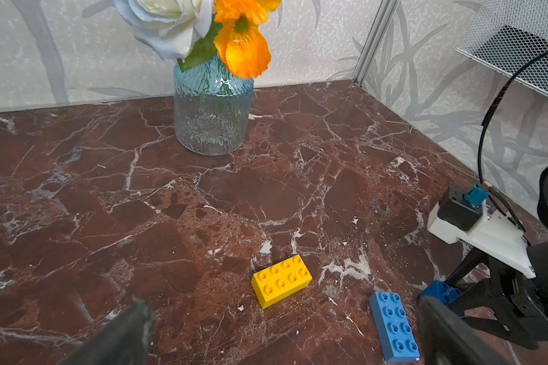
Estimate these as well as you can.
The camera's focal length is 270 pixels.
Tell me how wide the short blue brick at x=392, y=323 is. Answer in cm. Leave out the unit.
3.6
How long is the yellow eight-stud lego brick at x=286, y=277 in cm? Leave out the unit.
6.5
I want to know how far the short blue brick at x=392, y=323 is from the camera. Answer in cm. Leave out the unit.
29.7
